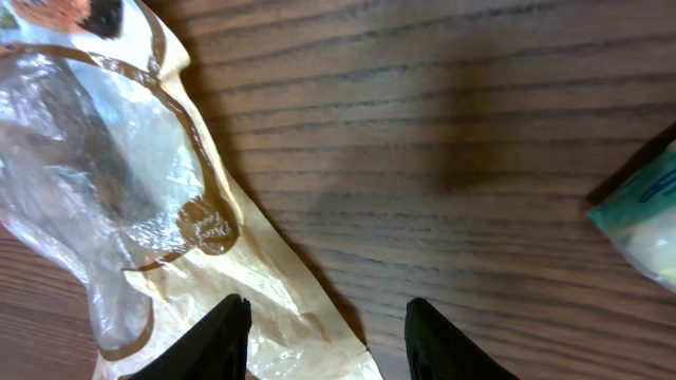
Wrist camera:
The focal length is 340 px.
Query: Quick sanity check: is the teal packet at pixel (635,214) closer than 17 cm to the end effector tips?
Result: Yep.
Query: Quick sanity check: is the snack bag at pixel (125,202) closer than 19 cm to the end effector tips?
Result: Yep.
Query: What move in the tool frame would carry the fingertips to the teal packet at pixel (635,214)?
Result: 8.3 cm to the right, 2.5 cm up and 1.1 cm forward.
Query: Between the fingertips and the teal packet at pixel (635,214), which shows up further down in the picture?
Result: The fingertips.
